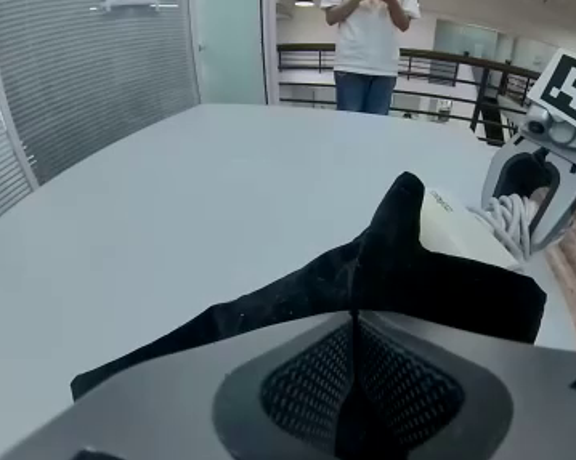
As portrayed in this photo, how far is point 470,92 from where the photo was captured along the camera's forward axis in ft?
6.189

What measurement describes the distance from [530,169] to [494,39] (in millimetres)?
6982

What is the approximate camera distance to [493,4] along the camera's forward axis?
8.626 feet

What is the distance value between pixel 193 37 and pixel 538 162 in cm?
175.4

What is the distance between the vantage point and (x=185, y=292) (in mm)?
250

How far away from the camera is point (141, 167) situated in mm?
498

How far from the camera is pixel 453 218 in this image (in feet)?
0.519

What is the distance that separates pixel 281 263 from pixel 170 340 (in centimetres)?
12.7

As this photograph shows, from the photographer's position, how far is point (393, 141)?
0.494 meters

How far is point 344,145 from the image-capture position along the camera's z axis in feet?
1.618

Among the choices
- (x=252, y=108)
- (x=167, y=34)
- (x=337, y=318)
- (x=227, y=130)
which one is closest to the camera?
(x=337, y=318)

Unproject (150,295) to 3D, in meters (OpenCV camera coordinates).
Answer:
(-0.145, 0.070, 0.250)

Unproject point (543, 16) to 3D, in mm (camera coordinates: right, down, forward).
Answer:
(5436, -4780, 2149)

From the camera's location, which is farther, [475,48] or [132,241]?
[475,48]

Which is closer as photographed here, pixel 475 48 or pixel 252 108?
pixel 252 108

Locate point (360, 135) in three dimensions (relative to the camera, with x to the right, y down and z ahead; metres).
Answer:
(0.168, -0.229, 0.535)

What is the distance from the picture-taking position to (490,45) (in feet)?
11.221

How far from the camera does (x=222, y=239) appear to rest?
30.5cm

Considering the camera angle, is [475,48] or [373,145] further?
[475,48]

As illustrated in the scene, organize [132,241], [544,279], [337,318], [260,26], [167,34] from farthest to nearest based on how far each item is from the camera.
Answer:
[260,26] → [167,34] → [132,241] → [544,279] → [337,318]

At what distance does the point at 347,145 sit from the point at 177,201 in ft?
1.145

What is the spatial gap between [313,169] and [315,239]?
17.8cm

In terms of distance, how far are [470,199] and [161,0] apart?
5.432ft
